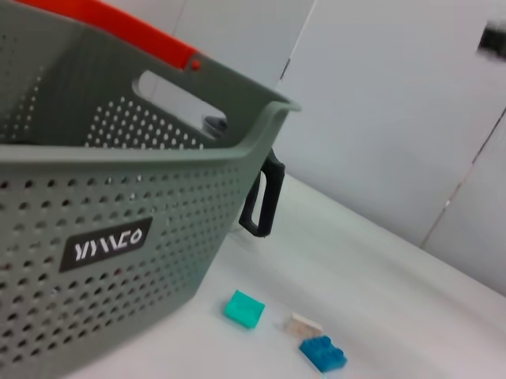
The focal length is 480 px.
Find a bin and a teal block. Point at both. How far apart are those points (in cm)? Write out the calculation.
Bin: at (118, 229), depth ≈ 25.4 cm
Teal block: at (244, 308), depth ≈ 43.7 cm
Offset in the image plane ≈ 10.8 cm
Depth offset = 43.7 - 25.4 = 18.3 cm
Straight-line distance = √(offset in the image plane² + depth offset²) = √(10.8² + 18.3²) = 21.2 cm
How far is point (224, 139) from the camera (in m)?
0.423
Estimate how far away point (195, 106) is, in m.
0.745
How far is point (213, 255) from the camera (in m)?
0.400
